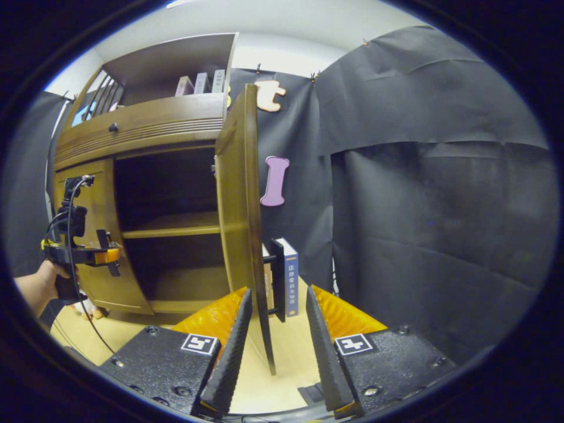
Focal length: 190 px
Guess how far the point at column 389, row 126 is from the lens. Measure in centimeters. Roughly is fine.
About 55 cm

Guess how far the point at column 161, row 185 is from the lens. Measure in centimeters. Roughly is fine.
About 60 cm

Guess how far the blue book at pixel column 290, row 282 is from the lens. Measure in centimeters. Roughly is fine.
About 54 cm

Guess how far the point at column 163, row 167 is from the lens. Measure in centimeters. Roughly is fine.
About 59 cm

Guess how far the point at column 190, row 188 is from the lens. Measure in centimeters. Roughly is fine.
About 64 cm

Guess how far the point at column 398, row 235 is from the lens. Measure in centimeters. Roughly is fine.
About 58 cm

